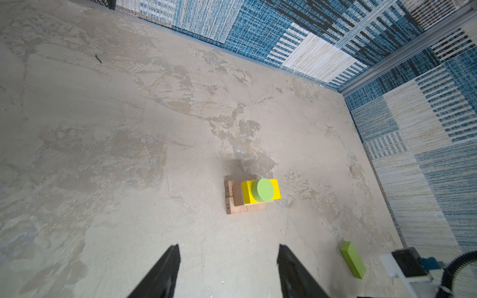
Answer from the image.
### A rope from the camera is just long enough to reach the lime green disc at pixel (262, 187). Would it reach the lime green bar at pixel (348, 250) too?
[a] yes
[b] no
b

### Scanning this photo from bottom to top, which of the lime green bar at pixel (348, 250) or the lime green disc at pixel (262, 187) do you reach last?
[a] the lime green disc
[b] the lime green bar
a

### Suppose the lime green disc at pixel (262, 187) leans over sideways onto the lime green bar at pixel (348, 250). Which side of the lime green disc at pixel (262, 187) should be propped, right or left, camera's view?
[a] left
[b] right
b

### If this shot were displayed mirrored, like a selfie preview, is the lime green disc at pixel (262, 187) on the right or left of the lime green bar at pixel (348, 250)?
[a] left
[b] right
b

